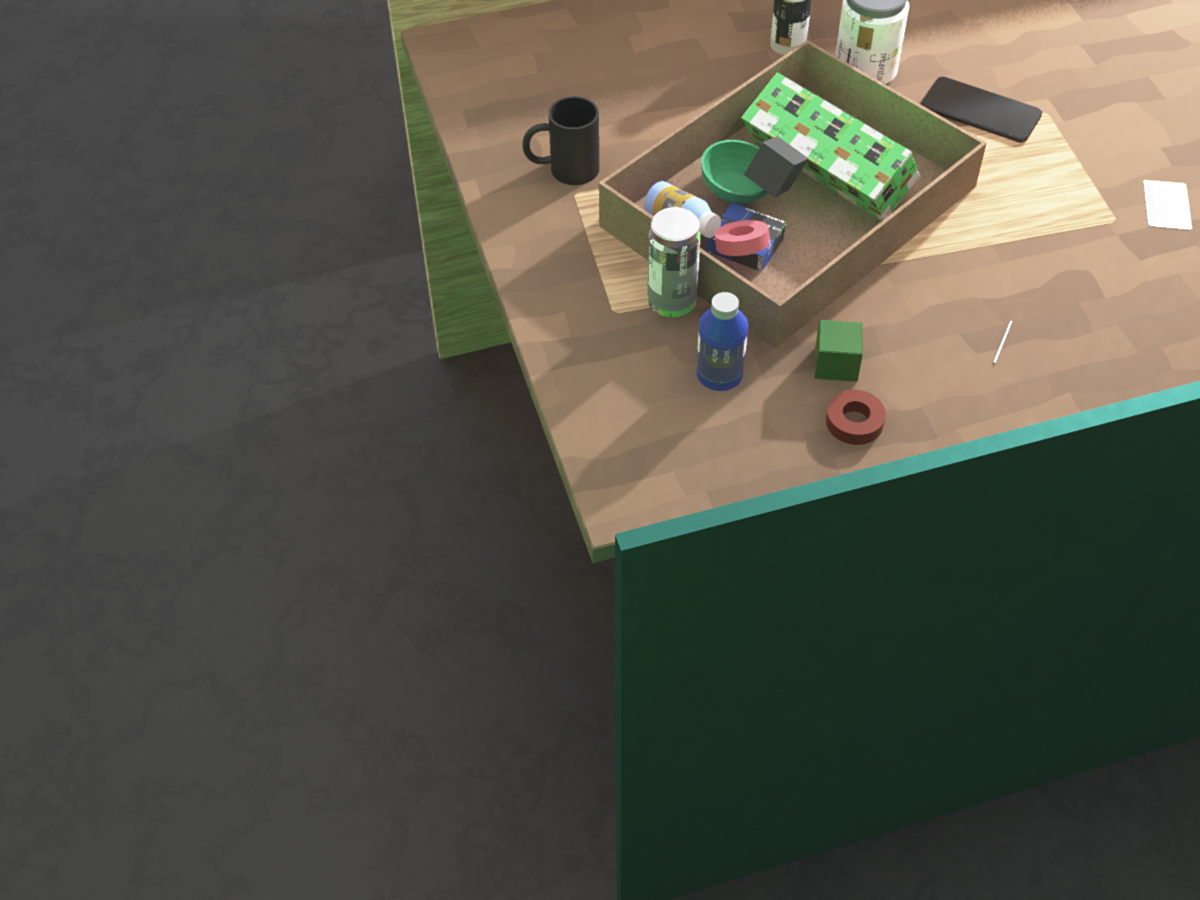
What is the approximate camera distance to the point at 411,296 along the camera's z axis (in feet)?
9.46

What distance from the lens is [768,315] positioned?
5.898 feet

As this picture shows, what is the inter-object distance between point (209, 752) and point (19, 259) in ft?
3.88

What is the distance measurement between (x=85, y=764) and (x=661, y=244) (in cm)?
122.6

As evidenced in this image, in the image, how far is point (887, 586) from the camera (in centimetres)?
163.4

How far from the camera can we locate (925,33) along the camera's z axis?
7.215ft

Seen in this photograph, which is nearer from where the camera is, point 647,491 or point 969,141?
point 647,491

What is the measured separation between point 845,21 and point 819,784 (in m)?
1.02

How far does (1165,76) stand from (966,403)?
696 millimetres

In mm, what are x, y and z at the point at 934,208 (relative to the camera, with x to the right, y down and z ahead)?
(426, -308, 1938)

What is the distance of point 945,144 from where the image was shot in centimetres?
198.8

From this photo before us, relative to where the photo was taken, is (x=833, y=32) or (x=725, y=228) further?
(x=833, y=32)

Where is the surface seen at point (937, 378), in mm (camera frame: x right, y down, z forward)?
(399, -85, 1798)

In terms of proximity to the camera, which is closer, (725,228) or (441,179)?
(725,228)

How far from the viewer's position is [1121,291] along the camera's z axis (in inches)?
74.06

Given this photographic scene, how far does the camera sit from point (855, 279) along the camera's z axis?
6.183 feet

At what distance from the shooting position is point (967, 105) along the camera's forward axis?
6.847 feet
